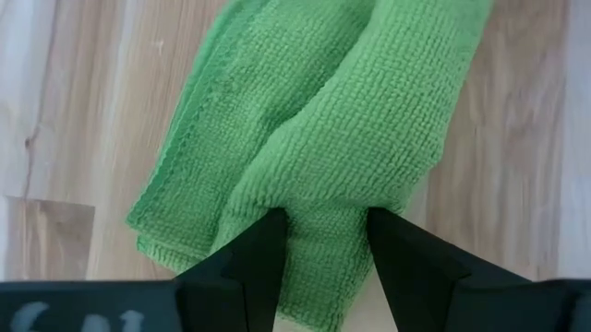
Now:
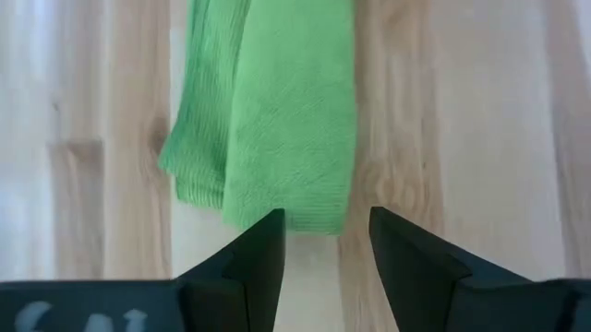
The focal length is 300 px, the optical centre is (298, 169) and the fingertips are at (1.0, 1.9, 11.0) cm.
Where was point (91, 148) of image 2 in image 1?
[74, 212]
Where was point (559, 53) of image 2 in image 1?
out of view
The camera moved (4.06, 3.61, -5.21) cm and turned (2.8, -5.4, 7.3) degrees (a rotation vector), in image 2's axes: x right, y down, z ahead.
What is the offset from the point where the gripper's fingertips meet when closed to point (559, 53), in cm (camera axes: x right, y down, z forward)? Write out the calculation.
In image 1: out of view, so can't triangulate
Depth by eye: about 12.0 cm
Right of the camera: about 10.6 cm
Down from the camera: about -4.7 cm
Offset = (right, down, depth) - fingertips = (10.6, -4.7, 12.0) - (1.0, 1.9, 11.0) = (9.6, -6.6, 1.0) cm
Is that point where the fingertips would close? no
